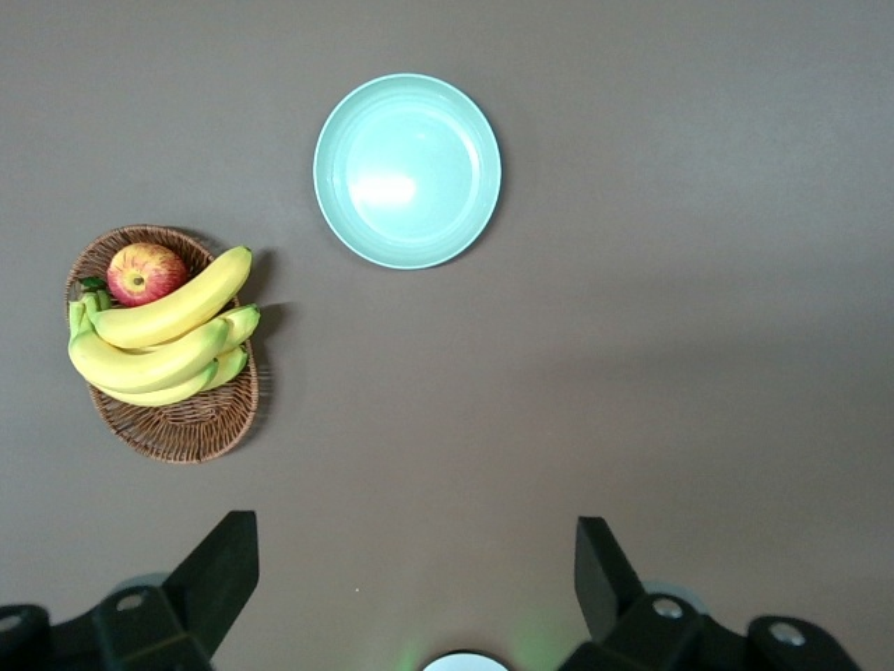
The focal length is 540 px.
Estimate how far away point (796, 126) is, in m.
0.563
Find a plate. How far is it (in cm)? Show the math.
Position in the image: (408, 171)
Opposite edges: (407, 74), (407, 269)
Apparent size = 269 - 74 = 195 px
Real size ≈ 20.0 cm
Depth = focal length * real size / apparent size = 540 * 20.0 / 195 = 55.4 cm
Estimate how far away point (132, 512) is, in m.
0.695
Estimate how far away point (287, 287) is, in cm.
62.5
